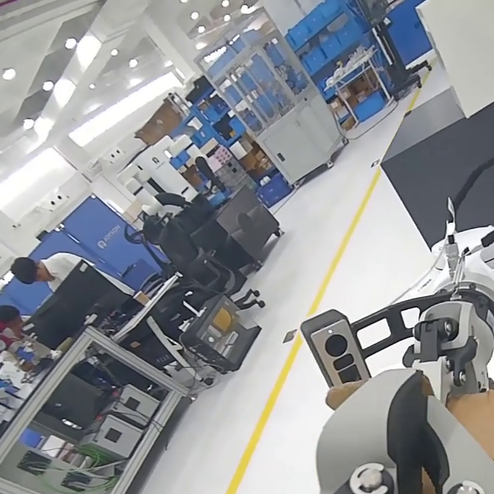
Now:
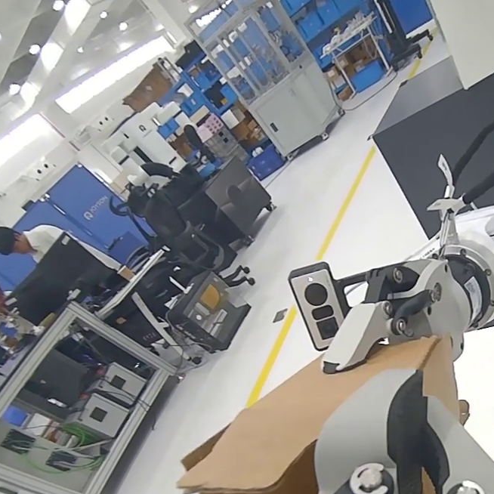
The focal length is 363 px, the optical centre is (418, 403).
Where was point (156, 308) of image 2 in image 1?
[170, 331]
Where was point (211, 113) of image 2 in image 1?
[220, 145]
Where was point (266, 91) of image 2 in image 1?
[273, 123]
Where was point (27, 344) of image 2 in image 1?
[44, 367]
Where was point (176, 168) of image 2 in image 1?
[188, 197]
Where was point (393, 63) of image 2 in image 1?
[393, 93]
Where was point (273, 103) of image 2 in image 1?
[280, 134]
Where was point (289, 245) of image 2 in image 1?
[297, 268]
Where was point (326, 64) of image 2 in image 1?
[330, 96]
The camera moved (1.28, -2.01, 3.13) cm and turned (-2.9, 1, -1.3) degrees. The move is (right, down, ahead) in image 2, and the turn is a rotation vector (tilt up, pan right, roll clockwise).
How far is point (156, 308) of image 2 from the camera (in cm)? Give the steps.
Same point in image 1: (170, 331)
Lens distortion: too large to triangulate
Depth ≈ 278.2 cm
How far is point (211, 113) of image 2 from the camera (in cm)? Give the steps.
Same point in image 1: (220, 145)
Lens distortion: too large to triangulate
Depth ≈ 631.8 cm
